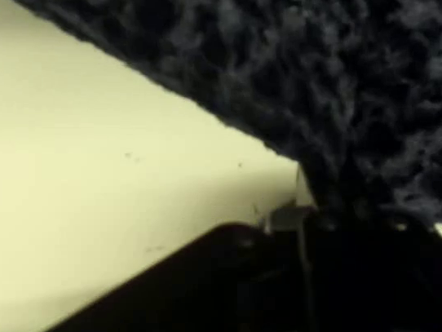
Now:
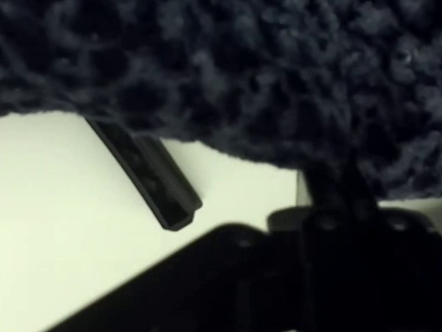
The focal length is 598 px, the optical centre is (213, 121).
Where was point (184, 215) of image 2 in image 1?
out of view
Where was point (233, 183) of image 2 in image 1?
[9, 251]
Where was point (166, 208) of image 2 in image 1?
out of view
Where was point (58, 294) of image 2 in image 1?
out of view
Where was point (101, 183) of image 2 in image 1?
out of view
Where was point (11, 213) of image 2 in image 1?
out of view
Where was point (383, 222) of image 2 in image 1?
on the gripper
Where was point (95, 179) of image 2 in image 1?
out of view
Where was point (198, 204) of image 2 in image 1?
out of view
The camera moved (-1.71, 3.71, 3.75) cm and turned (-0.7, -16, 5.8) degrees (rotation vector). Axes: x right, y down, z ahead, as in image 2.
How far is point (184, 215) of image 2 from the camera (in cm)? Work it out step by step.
Same point in image 1: out of view, so can't triangulate
Depth by eye: about 25.1 cm
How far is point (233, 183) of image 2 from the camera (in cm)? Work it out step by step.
Same point in image 1: (9, 251)
Lens distortion: small
Corrected for the turn = (9, 251) rotated by (0.7, 16, -5.8) degrees = (196, 248)
Parallax in y = 248 - 183 = 65 px
Pixels from centre = 248 - 121 = 127 px
Depth = (focal length * move down - pixels from centre * move ahead) / parallax = (598 * 3.71 - 127 * 3.75) / 65 = (2218.58 - 476.25) / 65 = 1742.33 / 65 = 26.8 cm
